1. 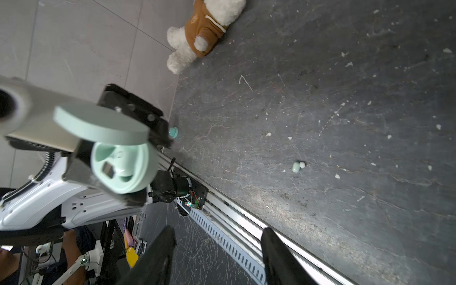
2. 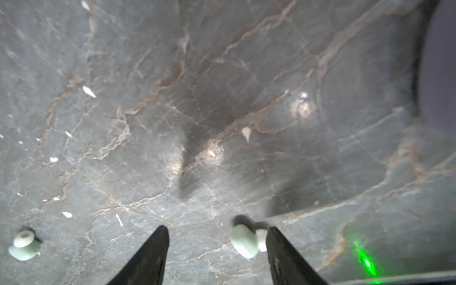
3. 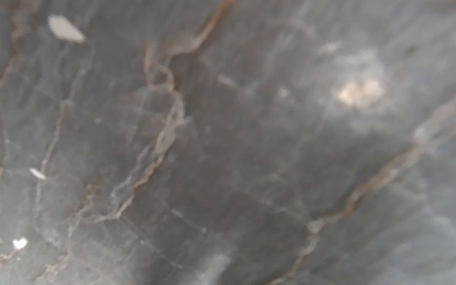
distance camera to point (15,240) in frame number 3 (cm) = 7.4
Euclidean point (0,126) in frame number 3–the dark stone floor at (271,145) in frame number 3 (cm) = 5.7
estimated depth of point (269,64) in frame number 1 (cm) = 42.1
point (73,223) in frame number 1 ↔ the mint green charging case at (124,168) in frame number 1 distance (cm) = 47.6
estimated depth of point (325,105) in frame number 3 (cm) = 5.5
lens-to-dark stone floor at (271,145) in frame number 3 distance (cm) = 5.8
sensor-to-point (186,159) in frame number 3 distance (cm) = 6.0
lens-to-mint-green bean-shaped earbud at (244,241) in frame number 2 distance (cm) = 10.4
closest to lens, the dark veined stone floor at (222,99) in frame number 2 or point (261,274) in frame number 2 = dark veined stone floor at (222,99) in frame number 2
